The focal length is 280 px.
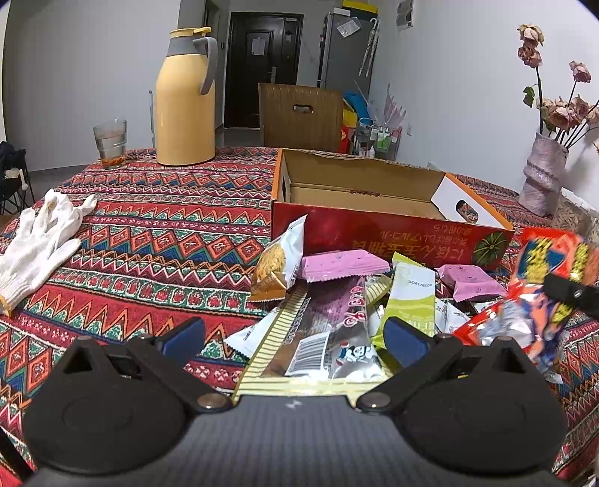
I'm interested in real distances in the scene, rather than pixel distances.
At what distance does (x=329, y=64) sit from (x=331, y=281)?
3.03 m

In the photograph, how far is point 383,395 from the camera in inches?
2.37

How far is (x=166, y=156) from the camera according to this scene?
0.54 meters

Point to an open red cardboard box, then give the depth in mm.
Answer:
[374,228], 285 mm

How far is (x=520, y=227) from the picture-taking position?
1.621ft

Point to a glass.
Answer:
(109, 142)

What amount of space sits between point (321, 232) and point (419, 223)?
107 mm

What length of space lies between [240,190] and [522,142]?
3.504 feet

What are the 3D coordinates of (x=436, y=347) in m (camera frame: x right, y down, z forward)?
(0.049, 0.034, 0.085)

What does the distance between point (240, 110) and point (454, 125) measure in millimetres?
3957

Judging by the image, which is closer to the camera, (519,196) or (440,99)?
(519,196)

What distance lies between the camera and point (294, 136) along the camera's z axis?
1.15 metres

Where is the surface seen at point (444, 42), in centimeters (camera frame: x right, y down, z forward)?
(90.4, -125.7, 116.1)

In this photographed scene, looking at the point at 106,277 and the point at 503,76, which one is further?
the point at 503,76

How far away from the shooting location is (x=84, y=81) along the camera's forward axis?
1906 millimetres

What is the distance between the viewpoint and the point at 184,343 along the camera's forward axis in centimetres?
11.2

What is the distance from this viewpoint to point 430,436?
4.3 cm

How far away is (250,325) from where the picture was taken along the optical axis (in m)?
0.23

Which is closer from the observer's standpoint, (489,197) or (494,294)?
(494,294)

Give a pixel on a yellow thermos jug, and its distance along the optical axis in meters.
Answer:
(185, 97), 0.474 meters
